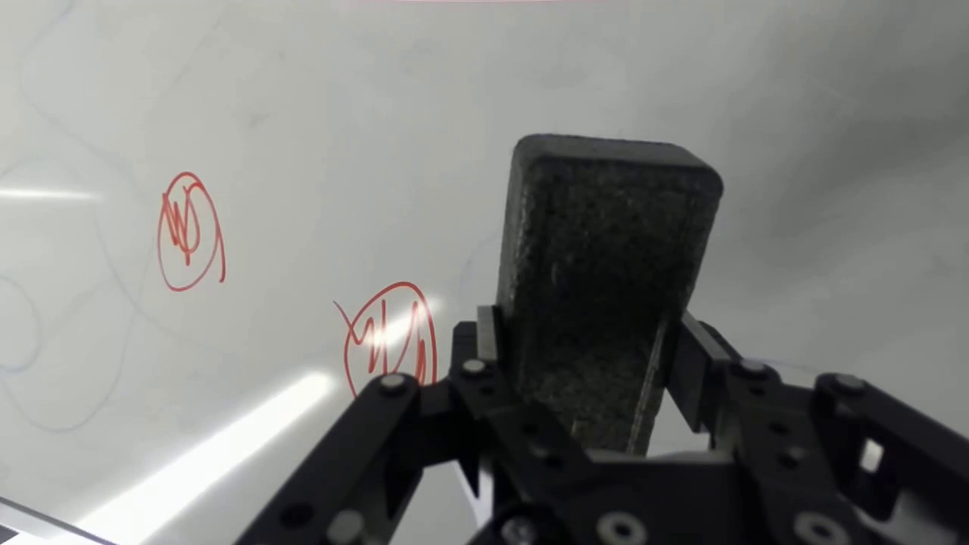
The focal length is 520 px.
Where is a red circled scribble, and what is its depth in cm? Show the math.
Location: (372, 335)
Edges: (344, 345), (434, 328)
Span in the image = √((434 - 344)² + (345 - 328)²) = 92 px
Actual span ≈ 6.1 cm
Depth = focal length × actual span / span in the image = 520 × 6.1 / 92 = 34.5 cm
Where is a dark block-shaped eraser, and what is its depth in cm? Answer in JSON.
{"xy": [614, 199], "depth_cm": 13.3}
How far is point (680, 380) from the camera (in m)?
0.146
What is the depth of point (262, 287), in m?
0.338
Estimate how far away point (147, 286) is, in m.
0.354
